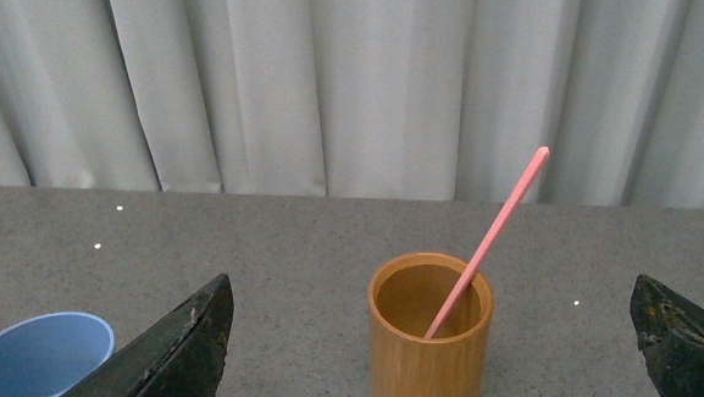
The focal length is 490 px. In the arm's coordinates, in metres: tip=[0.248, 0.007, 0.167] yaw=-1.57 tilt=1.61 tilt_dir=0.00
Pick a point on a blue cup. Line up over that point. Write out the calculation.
Blue cup: pixel (44, 354)
Where the gripper would land: below the picture
Offset right in the picture ≈ -0.235 m
Offset up in the picture ≈ 0.146 m
Picture right, in the arm's axes = (cos(yaw), sin(yaw)) = (cos(-1.57), sin(-1.57)) = (0.001, -1.000)
Picture up, in the arm's axes = (-sin(yaw), cos(yaw)) = (1.000, 0.001)
Move = offset right × picture right + offset up × picture up = -0.235 × (0.001, -1.000) + 0.146 × (1.000, 0.001) = (0.146, 0.235) m
Goal = tip + move = (0.248, 0.007) + (0.146, 0.235) = (0.394, 0.242) m
Length of the move = √(0.146² + 0.235²) = 0.277 m
Lined up before moving (within 0.02 m)? 0.277 ≥ 0.02, so no
